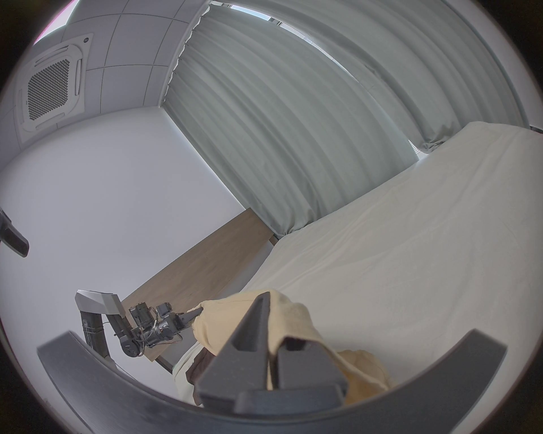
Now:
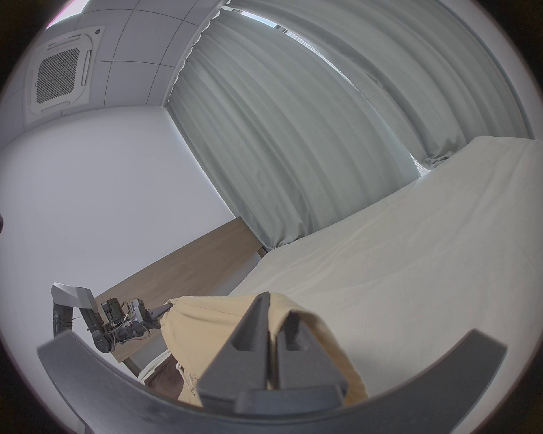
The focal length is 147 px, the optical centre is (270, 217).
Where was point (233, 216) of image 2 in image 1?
[243, 208]
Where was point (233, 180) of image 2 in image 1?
[241, 173]
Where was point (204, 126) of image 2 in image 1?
[206, 122]
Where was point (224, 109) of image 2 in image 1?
[226, 104]
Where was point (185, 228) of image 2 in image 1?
[200, 224]
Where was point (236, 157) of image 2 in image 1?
[242, 151]
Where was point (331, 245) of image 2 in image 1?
[341, 227]
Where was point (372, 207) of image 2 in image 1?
[375, 191]
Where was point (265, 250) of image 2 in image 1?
[277, 237]
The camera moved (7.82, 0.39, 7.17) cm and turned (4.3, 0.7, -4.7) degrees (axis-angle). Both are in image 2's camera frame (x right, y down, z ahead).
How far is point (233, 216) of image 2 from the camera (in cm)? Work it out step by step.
In image 1: (243, 208)
Lens distortion: small
Without the rotation = (243, 208) rotated by (-4.3, -0.7, 4.7) degrees = (242, 217)
Parallax in x = 242 - 233 = 9 px, too small to triangulate
Depth by eye ≈ 153.4 cm
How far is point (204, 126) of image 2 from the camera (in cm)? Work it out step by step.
In image 1: (206, 122)
Lens distortion: too large to triangulate
Depth by eye ≈ 131.3 cm
